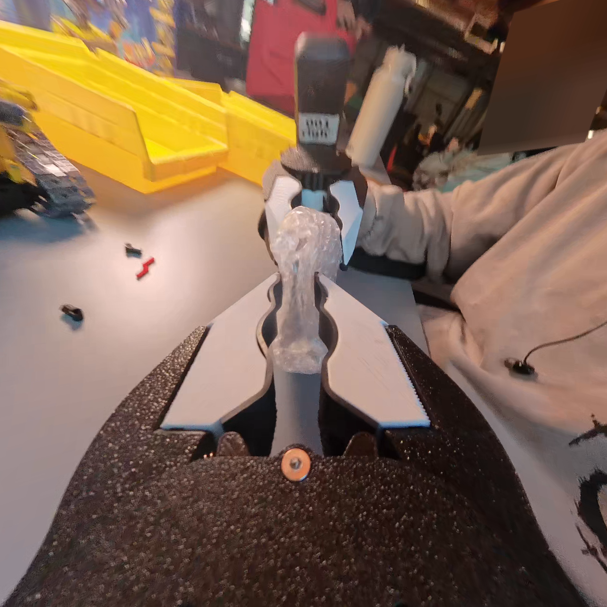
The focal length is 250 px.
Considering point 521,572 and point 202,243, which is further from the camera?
point 202,243

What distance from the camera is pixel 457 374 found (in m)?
0.26

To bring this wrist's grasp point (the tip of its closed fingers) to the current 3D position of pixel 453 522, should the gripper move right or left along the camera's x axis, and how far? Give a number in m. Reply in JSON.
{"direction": "right", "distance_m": 0.026}

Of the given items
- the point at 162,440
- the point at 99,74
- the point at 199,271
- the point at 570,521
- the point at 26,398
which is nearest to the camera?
the point at 162,440

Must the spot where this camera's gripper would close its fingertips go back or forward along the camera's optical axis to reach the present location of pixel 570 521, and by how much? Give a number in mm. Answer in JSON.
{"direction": "forward", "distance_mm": 21}

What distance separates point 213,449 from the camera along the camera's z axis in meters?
0.06

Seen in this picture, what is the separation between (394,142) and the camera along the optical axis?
9.428 ft

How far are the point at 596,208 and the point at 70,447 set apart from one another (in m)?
0.44

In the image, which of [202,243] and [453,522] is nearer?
[453,522]

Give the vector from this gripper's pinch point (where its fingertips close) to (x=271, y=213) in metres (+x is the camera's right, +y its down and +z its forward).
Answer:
(-0.027, -0.061, 0.061)

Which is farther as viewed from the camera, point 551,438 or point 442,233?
point 442,233

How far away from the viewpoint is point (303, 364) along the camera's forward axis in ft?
0.55

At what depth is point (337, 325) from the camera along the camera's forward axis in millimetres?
97

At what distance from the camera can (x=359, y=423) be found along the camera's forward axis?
0.220 feet

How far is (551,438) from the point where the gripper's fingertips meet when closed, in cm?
21.8

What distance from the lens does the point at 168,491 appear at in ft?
0.16

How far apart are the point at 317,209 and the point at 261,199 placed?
254 millimetres

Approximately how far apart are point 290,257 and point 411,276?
1.182ft

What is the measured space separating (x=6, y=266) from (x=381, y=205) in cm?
40.2

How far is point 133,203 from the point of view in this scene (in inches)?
13.20

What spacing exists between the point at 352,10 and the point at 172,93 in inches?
29.06

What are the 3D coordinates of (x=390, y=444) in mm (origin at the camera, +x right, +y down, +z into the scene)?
(21, 34, 62)

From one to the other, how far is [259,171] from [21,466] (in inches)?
20.37

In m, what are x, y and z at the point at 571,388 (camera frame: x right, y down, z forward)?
(0.204, 0.064, 0.193)

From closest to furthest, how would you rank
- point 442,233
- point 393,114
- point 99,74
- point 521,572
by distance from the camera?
point 521,572 → point 442,233 → point 99,74 → point 393,114

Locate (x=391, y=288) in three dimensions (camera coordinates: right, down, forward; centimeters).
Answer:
(14.1, -2.4, 40.7)

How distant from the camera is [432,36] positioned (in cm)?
416.9
